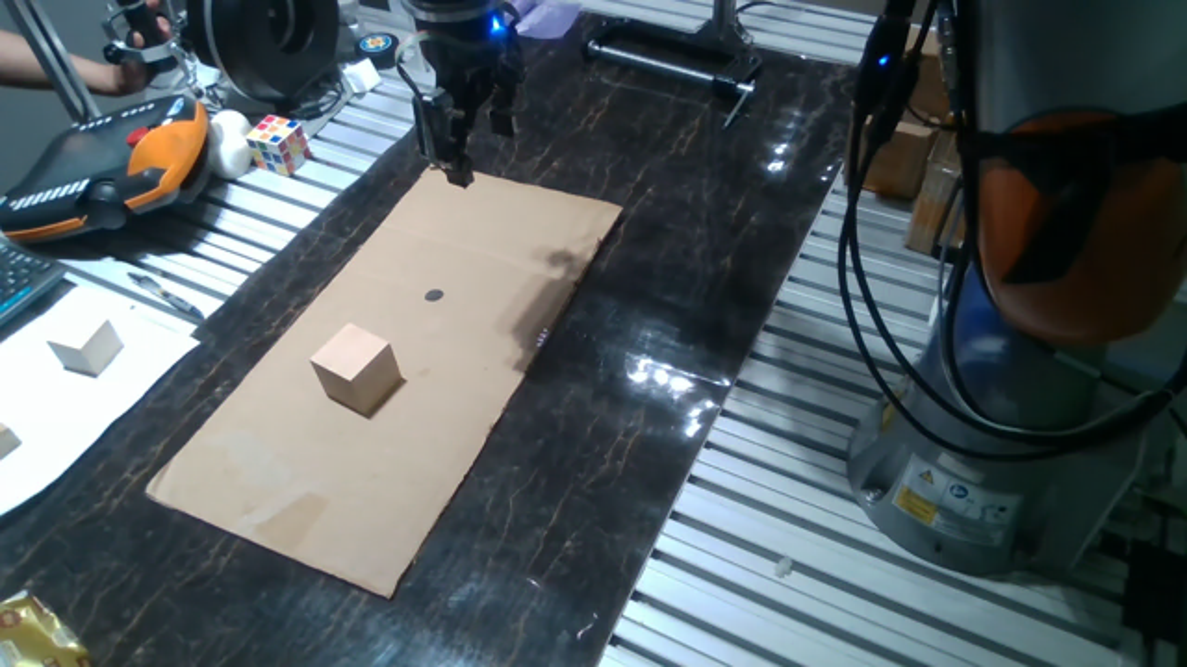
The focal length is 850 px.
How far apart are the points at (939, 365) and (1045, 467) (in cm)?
10.7
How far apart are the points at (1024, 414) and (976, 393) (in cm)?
3.6
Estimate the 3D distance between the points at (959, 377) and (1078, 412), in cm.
8.5
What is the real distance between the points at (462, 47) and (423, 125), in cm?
7.5
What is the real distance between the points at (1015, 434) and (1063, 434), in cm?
3.4
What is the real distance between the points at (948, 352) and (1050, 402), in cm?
8.1
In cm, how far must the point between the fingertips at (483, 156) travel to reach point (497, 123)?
4.4
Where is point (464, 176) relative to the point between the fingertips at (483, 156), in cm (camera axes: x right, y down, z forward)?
-1.2, 2.7, -3.9
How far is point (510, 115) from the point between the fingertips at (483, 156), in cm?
4.9
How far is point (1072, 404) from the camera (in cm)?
63.7
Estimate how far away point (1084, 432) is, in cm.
64.0
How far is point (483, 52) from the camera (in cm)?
71.8
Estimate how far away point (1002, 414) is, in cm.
64.7
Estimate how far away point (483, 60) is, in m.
0.722
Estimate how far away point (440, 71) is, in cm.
72.8
